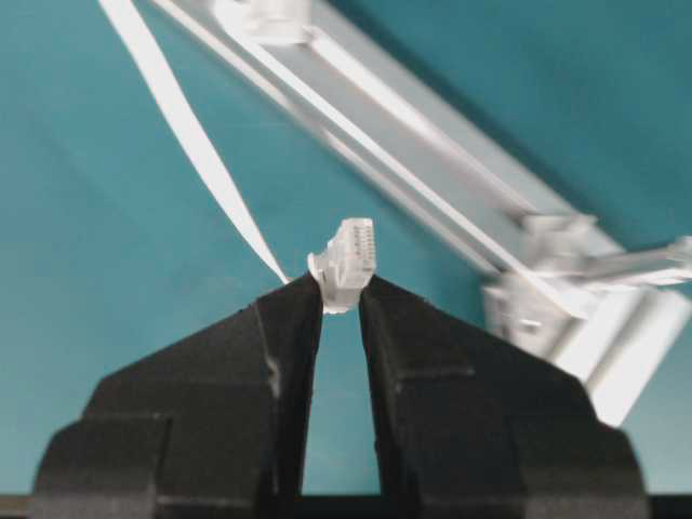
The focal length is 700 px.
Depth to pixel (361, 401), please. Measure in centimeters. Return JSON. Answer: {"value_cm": 25.2}
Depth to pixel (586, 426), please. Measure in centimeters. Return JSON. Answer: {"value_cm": 8.0}
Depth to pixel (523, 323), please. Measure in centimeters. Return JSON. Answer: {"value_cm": 24.0}
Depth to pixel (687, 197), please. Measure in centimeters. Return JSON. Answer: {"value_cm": 28.3}
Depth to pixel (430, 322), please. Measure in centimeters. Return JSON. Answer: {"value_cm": 11.0}
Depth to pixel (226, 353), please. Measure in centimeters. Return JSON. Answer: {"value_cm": 9.6}
